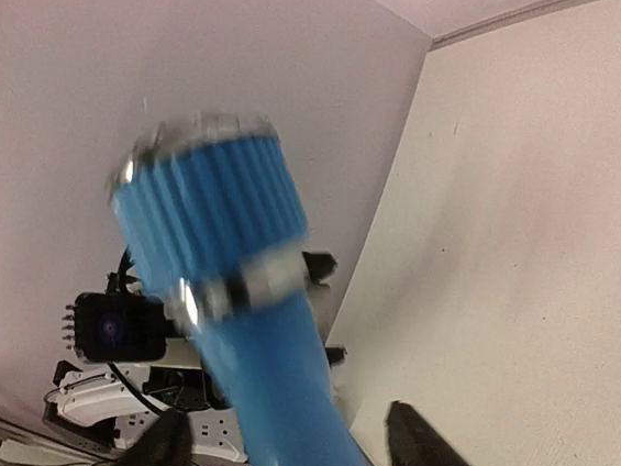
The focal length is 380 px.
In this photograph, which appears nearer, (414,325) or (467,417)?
(467,417)

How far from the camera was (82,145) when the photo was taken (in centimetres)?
53.2

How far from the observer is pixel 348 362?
2.070 ft

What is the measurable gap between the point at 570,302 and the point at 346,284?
457 mm

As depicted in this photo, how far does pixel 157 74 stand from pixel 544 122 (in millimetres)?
581

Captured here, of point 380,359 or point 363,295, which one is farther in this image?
point 363,295

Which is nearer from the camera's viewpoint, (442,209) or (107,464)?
(442,209)

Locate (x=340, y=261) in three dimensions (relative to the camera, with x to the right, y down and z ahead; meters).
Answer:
(0.057, 0.053, 0.721)

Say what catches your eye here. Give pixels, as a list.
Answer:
- tap (274, 377)

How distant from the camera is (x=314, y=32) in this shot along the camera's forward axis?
63.4cm

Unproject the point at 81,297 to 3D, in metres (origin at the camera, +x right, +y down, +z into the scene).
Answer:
(-0.114, 0.032, 0.164)

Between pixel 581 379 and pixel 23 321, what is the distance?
0.814 m

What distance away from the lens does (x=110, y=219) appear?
0.568 meters

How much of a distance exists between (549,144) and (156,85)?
1.917 ft

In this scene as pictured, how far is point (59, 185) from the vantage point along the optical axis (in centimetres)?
52.8

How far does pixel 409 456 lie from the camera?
76 millimetres

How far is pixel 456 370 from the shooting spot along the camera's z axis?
0.421m

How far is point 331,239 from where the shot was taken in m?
0.707
